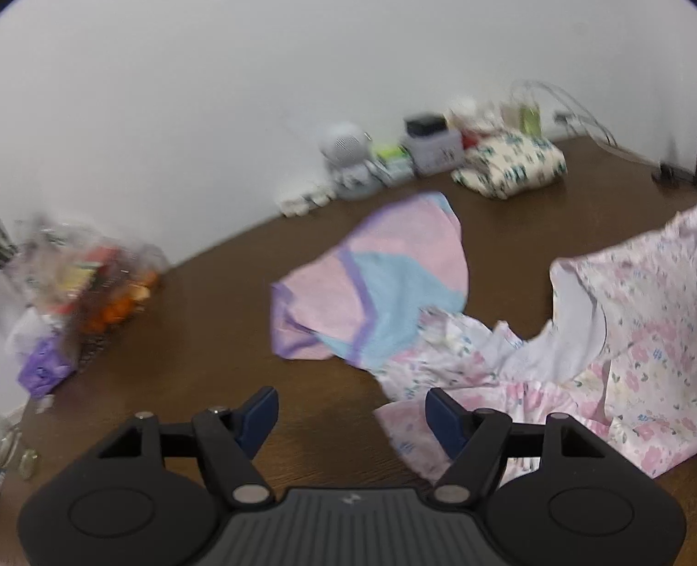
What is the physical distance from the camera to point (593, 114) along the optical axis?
62.9 centimetres

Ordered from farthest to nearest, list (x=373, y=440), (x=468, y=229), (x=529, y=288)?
(x=468, y=229) > (x=529, y=288) > (x=373, y=440)

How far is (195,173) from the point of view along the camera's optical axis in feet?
1.89

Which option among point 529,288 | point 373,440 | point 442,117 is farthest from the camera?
point 442,117

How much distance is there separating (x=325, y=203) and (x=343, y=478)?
489 mm

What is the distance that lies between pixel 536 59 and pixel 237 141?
2.145 ft

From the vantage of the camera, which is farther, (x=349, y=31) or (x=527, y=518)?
(x=349, y=31)

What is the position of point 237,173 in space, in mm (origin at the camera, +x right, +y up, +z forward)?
(-207, 207, 597)

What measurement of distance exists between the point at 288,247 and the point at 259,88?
296 millimetres

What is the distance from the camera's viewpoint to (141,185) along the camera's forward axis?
555 mm

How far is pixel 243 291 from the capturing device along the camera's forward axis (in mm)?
471

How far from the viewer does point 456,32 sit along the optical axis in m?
0.51

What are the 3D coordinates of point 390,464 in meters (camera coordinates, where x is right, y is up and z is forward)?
(0.030, -0.131, 0.223)

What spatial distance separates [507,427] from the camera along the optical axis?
85 mm

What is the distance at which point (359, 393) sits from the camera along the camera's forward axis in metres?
0.28

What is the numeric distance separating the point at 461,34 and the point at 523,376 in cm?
63.3

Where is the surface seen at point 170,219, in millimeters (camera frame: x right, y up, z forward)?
(-352, 131, 607)

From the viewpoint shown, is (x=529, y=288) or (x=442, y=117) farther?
(x=442, y=117)

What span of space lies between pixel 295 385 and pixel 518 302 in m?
0.23

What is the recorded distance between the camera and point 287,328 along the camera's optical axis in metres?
0.36

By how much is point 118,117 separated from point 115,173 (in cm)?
11.2

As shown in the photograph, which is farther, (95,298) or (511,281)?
(95,298)

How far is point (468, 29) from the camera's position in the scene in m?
0.51
